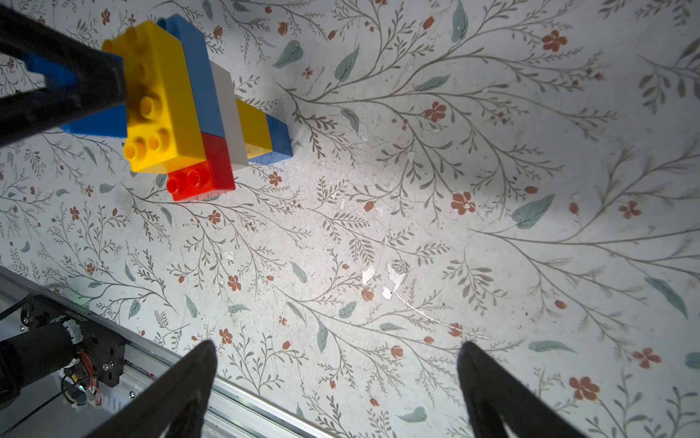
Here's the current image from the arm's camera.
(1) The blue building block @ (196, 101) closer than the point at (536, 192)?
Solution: yes
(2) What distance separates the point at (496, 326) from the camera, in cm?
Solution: 20.9
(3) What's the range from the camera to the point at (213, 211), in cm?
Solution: 28.2
